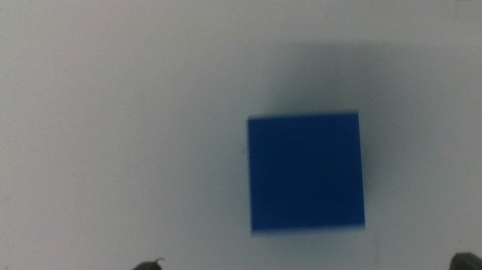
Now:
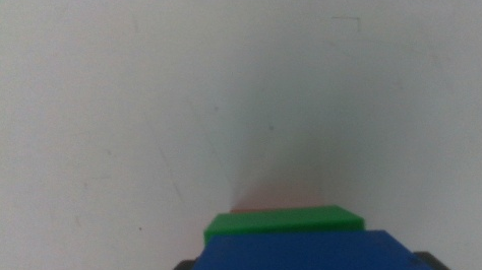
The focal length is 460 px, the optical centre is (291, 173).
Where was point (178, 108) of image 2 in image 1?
out of view
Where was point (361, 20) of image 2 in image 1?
out of view
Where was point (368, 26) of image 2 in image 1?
out of view
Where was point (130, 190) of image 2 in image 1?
out of view
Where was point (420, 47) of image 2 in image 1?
out of view
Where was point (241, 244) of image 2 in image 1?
moved
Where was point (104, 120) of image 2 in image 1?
out of view
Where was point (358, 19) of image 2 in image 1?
out of view
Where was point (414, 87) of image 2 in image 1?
out of view
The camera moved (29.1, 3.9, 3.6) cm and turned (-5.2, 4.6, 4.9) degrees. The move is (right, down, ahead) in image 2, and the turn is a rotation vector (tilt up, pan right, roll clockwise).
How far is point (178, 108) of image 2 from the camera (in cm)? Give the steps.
Match in image 1: out of view, so can't triangulate
Depth by eye ≈ 23.7 cm
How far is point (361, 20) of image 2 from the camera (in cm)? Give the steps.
Match in image 1: out of view, so can't triangulate
Depth by eye ≈ 24.5 cm
